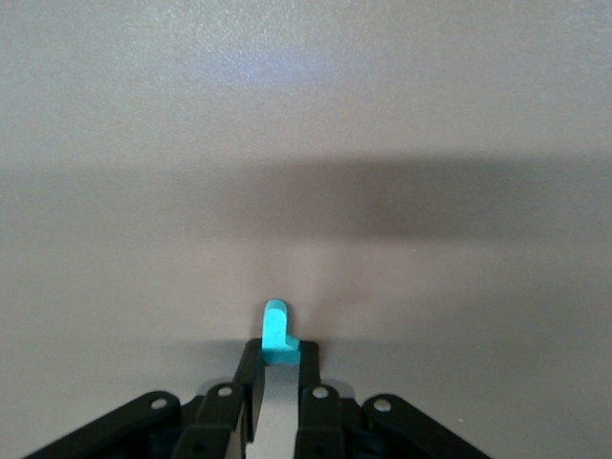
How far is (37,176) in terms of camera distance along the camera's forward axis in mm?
142

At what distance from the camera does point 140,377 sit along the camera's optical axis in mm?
168

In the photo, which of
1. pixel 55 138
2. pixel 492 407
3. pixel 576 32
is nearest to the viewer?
pixel 576 32

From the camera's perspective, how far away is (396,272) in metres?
0.144

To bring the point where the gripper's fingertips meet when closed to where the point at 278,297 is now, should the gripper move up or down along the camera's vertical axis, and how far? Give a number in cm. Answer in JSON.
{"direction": "up", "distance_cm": 3.3}

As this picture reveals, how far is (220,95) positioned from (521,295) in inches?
5.33

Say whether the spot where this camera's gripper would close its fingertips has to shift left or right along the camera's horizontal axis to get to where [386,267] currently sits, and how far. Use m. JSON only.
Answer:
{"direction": "right", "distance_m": 0.041}

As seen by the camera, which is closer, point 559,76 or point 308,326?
point 559,76

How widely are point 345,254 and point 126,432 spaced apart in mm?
89

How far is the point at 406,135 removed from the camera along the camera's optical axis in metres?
0.128

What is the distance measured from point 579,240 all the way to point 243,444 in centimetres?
13.8

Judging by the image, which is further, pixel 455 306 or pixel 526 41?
pixel 455 306

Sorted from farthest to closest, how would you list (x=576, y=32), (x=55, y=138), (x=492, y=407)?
(x=492, y=407), (x=55, y=138), (x=576, y=32)

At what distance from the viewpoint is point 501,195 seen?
0.433ft

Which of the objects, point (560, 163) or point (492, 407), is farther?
point (492, 407)

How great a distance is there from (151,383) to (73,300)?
51 millimetres

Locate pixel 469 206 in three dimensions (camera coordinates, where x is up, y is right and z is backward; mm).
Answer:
(9, 58, -134)

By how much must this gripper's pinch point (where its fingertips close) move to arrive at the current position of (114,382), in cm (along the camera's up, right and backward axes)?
(-1.0, -7.9, -0.6)

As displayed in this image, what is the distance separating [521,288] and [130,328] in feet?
0.532

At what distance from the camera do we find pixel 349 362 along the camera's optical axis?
6.21 inches

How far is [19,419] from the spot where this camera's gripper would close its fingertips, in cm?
13.6

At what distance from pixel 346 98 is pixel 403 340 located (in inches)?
3.86

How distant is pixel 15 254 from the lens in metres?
0.153

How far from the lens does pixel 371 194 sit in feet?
0.444

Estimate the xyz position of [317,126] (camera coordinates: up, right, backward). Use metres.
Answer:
(0.036, 0.003, -0.129)

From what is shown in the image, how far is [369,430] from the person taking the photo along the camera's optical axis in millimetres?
105

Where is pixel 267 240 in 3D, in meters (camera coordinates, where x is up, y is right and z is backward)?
(-0.004, -0.016, -0.144)
